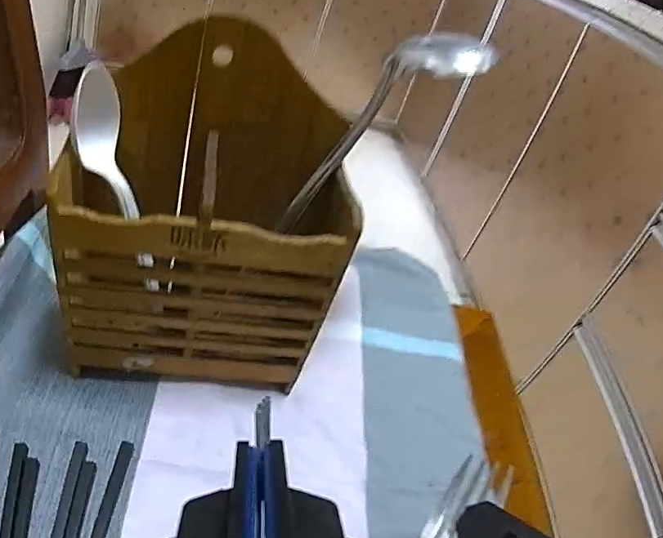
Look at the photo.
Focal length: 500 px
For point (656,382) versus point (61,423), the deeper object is point (656,382).
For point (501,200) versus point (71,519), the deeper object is point (501,200).
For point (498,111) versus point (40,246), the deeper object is point (498,111).
